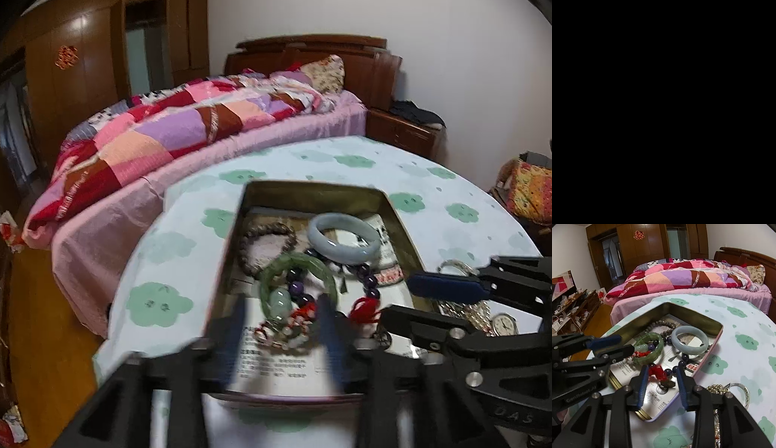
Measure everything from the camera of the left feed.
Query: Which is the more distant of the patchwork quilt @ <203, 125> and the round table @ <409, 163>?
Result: patchwork quilt
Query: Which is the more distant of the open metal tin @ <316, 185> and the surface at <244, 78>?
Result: surface at <244, 78>
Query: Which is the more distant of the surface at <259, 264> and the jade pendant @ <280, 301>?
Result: surface at <259, 264>
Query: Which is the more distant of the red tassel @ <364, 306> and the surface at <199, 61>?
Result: surface at <199, 61>
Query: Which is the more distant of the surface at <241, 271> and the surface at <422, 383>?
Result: surface at <241, 271>
